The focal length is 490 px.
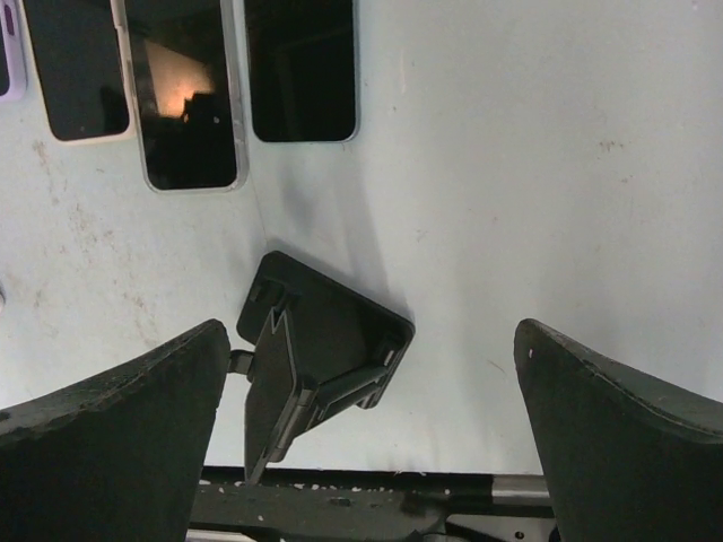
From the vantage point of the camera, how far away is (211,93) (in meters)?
0.312

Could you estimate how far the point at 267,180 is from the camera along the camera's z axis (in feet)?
1.068

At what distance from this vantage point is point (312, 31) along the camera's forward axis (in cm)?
28.9

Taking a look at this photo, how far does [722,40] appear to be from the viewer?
24.1 cm

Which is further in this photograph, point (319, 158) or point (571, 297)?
point (319, 158)

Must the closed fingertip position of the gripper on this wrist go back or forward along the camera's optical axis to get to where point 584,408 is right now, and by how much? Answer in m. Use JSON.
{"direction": "back", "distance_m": 0.050}

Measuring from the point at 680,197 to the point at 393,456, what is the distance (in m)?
0.247

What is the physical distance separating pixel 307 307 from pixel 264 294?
30 mm

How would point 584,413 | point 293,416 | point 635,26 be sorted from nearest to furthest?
point 584,413 → point 293,416 → point 635,26

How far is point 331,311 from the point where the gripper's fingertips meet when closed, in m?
0.169

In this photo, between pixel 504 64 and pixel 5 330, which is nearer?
pixel 504 64

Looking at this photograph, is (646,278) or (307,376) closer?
(307,376)

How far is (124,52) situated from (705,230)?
14.62 inches

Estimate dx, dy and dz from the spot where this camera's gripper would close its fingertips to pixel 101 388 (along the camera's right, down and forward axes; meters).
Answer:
(-0.052, 0.004, -0.057)

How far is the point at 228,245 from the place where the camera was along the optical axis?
13.58 inches

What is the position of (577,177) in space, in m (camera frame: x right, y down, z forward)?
(0.123, -0.053, 0.274)

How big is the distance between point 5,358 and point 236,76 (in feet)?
1.095

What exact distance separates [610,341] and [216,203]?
27.2 cm

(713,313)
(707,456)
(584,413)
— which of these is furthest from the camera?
(713,313)

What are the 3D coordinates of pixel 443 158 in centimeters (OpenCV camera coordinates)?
(4.9, -6.8, 29.2)

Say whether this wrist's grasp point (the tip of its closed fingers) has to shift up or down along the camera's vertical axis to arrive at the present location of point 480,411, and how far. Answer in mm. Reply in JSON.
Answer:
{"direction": "down", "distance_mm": 76}

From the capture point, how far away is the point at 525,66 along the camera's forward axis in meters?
0.268

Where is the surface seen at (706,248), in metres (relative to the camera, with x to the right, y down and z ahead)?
(0.192, -0.012, 0.263)

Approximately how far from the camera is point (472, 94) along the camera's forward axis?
279 millimetres

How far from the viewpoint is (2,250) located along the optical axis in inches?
15.91

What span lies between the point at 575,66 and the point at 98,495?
0.284 meters

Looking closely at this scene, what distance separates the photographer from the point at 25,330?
1.371ft
